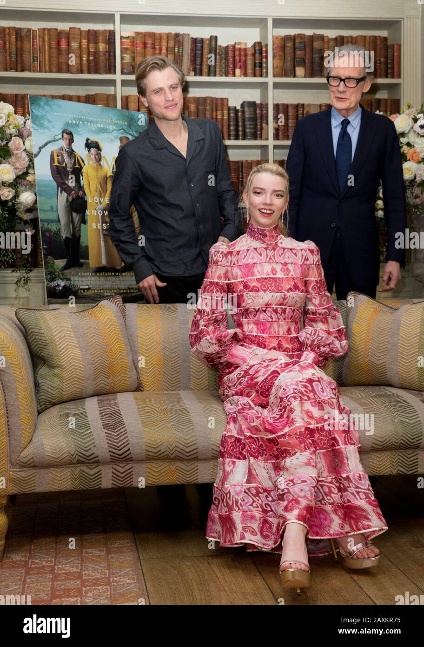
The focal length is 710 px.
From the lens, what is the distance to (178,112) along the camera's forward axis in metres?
2.74

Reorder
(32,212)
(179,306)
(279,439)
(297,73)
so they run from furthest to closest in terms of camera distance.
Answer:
(297,73) > (32,212) > (179,306) > (279,439)

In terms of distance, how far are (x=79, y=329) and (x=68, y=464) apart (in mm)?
526

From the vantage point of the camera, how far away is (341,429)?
81.5 inches

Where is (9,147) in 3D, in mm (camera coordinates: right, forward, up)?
(-922, 3254, 799)

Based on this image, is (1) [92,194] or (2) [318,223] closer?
(2) [318,223]

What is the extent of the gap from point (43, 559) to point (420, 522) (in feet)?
4.14

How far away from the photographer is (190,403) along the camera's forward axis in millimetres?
2393

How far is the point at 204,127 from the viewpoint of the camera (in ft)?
9.46

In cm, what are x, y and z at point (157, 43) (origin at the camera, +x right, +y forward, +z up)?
(-32, 421, 165)

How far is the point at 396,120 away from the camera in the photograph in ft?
10.8

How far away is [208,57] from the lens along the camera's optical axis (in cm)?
428

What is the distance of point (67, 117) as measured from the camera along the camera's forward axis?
139 inches

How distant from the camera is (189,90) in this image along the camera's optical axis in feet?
14.6

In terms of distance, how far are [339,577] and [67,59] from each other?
333 cm

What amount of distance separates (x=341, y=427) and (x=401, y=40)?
124 inches

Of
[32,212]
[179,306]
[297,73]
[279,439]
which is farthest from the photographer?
[297,73]

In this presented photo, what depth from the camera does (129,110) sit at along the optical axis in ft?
13.4

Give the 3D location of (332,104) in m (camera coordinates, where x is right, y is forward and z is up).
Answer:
(0.48, 2.87, 0.88)

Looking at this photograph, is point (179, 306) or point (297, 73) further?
point (297, 73)

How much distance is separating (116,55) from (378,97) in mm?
1685

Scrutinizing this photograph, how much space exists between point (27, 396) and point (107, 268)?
1469mm
